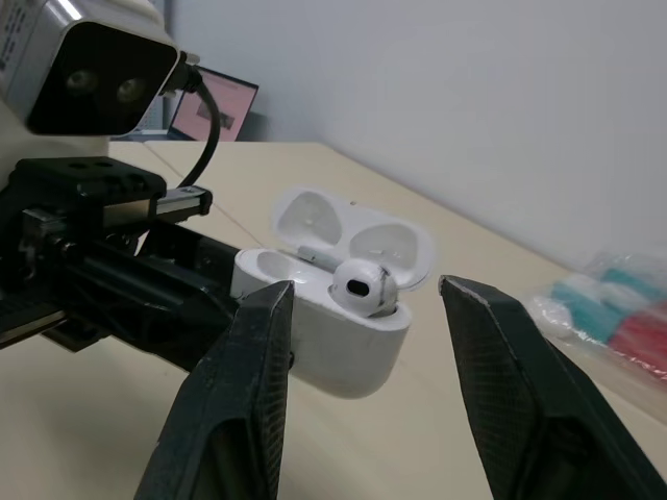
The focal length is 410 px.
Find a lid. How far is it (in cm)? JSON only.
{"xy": [314, 219], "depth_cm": 12.9}
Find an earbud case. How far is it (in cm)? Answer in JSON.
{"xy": [346, 351], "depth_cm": 10.2}
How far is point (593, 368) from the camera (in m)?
0.39
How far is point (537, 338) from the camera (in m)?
0.07
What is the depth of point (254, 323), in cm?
7.8
